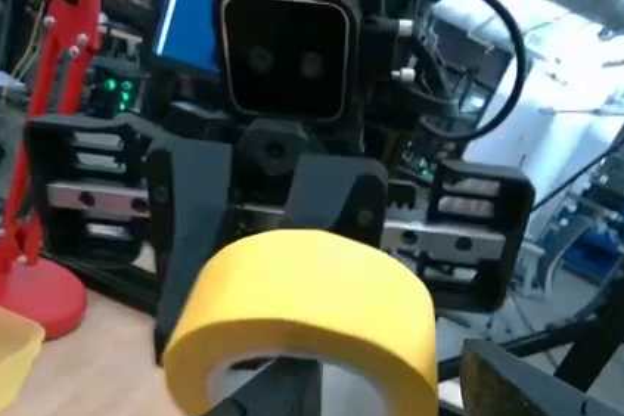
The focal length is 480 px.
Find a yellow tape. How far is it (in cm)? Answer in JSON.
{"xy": [303, 294], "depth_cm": 9.0}
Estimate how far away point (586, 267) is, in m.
4.756
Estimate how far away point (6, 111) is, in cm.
227.5
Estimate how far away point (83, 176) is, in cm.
18.5
